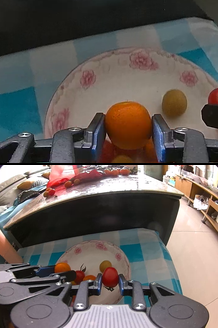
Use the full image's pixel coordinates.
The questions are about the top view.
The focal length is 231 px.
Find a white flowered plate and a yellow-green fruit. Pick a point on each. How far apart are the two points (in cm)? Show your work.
White flowered plate: at (100, 74), depth ≈ 24.6 cm
Yellow-green fruit: at (173, 102), depth ≈ 22.6 cm
Offset across the image ≈ 8.0 cm
Depth offset = 24.6 − 22.6 = 2.0 cm
Straight-line distance = √(offset across the image² + depth offset²) = √(8.0² + 2.0²) = 8.2 cm
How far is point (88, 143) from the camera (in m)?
0.105
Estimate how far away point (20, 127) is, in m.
0.214
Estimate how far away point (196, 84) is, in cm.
24.9
